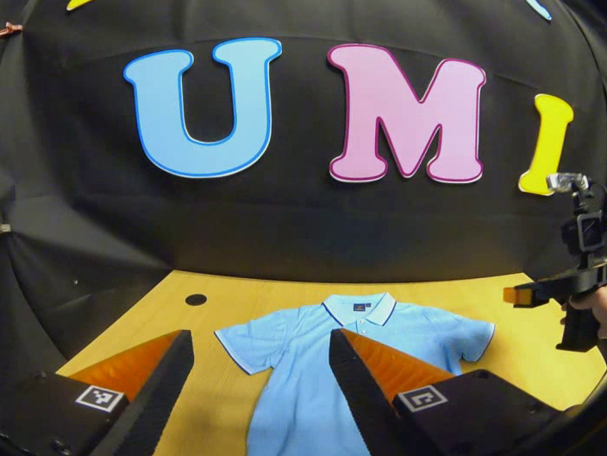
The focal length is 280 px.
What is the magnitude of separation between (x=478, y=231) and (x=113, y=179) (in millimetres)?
906

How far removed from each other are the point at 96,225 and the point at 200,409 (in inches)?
23.00

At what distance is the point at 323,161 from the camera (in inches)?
20.60

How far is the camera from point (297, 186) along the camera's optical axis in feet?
1.803

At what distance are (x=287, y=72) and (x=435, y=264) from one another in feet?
1.985

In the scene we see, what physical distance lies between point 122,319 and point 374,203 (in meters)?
0.631

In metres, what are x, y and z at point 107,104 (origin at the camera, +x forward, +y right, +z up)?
(0.443, -0.431, 0.312)

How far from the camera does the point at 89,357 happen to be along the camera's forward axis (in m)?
0.357

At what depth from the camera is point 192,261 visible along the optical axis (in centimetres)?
67.7

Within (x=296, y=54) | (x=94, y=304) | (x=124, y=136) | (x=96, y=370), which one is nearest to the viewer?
(x=96, y=370)

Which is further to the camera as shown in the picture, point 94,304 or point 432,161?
point 94,304

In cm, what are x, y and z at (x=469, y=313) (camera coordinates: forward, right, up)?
(54.8, 40.5, -23.3)

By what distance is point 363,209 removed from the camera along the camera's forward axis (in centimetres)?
57.3

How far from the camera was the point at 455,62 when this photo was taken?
1.375ft

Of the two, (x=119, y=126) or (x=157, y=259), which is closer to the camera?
(x=119, y=126)

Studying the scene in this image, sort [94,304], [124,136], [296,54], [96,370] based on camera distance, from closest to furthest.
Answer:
[96,370], [296,54], [124,136], [94,304]

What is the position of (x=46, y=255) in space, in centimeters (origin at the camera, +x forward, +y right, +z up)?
(49.9, -67.9, -10.2)

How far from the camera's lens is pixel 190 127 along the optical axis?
0.481m

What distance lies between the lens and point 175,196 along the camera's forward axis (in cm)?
56.3

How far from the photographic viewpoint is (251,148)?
0.503 meters

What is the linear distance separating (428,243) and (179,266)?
2.117ft

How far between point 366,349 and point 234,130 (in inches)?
19.02

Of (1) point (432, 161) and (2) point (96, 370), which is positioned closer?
(2) point (96, 370)
